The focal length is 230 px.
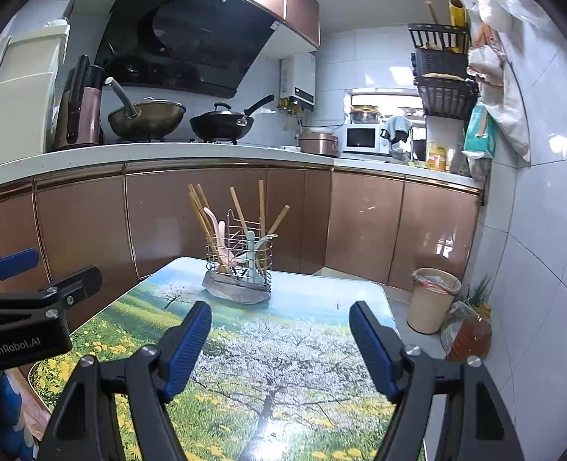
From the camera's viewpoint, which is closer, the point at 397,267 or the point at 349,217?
the point at 397,267

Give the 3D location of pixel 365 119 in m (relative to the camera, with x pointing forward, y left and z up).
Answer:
(1.707, -0.679, 0.927)

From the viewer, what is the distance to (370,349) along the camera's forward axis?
84mm

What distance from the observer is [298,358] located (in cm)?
32.8

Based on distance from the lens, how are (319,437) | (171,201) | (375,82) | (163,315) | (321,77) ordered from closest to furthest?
(319,437), (163,315), (171,201), (375,82), (321,77)

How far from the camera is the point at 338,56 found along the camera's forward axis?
1.655 m

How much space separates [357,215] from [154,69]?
1394 millimetres

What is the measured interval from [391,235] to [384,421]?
3.819 feet

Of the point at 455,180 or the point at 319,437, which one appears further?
the point at 455,180

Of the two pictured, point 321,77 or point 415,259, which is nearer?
point 415,259

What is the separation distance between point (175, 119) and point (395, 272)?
136.8 centimetres

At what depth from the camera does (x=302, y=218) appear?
1210mm

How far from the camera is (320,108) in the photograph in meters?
1.873

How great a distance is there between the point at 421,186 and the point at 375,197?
28.2 centimetres

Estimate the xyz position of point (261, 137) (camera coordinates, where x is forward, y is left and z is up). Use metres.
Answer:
(1.639, 0.161, 0.698)

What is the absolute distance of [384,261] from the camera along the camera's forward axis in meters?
1.292

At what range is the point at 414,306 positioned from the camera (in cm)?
101.7

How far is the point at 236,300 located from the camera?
46.3 cm

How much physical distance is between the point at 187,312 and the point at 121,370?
0.401 metres

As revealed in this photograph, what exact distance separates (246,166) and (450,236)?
42.64 inches

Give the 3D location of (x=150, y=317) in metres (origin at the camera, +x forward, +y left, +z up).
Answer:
(0.384, 0.264, -0.170)

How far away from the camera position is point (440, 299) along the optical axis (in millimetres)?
888

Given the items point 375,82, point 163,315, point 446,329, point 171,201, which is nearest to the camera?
point 163,315
